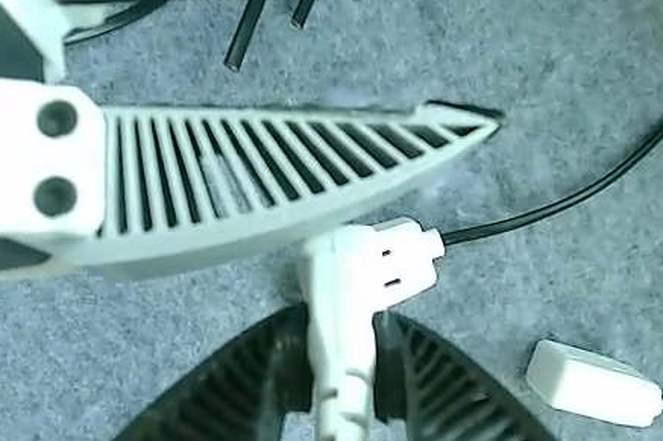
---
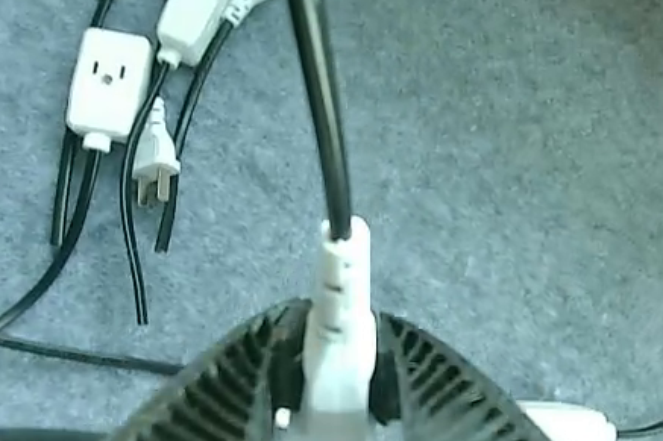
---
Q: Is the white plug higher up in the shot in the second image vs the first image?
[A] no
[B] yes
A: B
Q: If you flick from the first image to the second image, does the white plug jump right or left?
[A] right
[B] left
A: B
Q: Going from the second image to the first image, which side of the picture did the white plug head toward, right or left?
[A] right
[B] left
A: A
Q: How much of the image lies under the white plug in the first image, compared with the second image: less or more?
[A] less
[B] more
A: A
